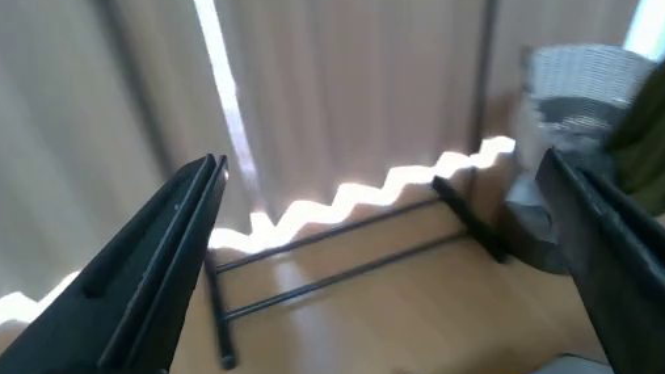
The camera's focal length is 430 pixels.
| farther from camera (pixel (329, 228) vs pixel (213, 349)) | pixel (329, 228) |
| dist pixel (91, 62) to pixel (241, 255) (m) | 0.60 |
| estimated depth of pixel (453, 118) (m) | 1.31 |
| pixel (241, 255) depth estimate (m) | 1.21 |
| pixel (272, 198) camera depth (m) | 1.21 |
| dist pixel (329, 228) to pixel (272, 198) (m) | 0.19 |
